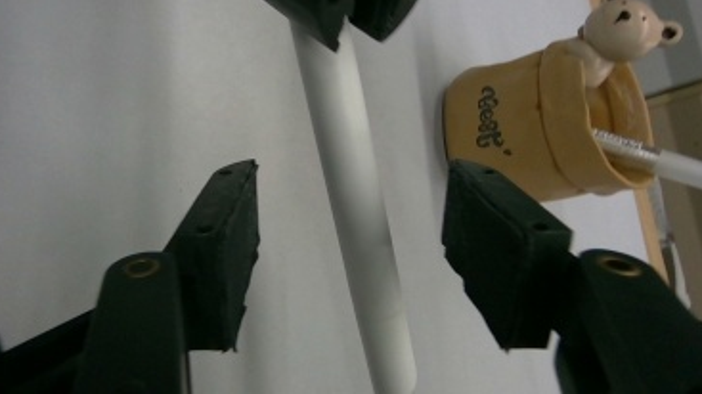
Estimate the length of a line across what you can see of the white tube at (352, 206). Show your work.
Real size: about 1.1 cm
Opposite edges: (333, 211), (382, 201)
Size in pixels = sqrt((382 - 333)^2 + (211 - 201)^2) = 50 px
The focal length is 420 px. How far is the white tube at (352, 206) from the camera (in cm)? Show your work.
Distance = focal length * real size / size in pixels = 420 * 1.1 / 50 = 9.2 cm
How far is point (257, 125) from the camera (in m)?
0.175
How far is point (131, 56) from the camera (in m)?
0.152
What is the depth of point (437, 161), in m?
0.232
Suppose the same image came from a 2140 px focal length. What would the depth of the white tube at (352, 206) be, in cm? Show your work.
Distance = focal length * real size / size in pixels = 2140 * 1.1 / 50 = 47.1 cm
